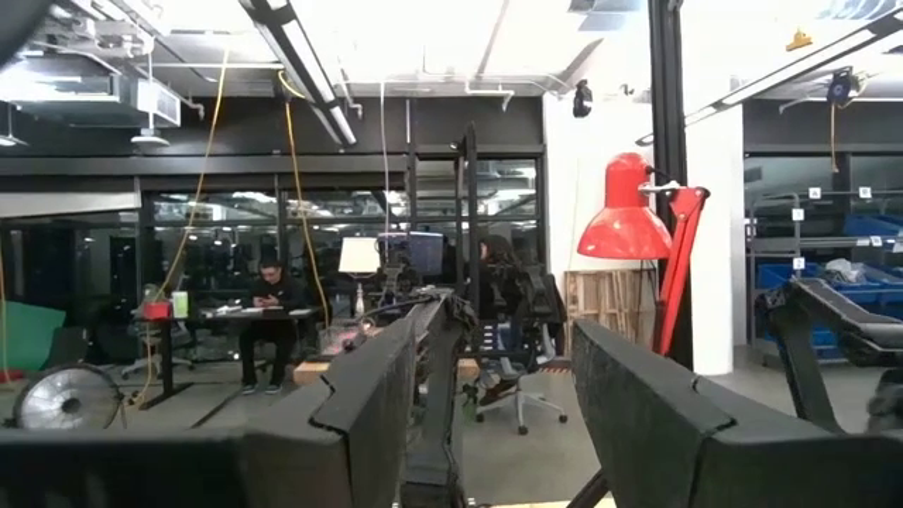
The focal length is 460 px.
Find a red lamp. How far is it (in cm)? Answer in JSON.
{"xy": [625, 234], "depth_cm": 57.5}
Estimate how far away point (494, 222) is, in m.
5.382
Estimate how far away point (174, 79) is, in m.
4.626
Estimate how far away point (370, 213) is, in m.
5.062
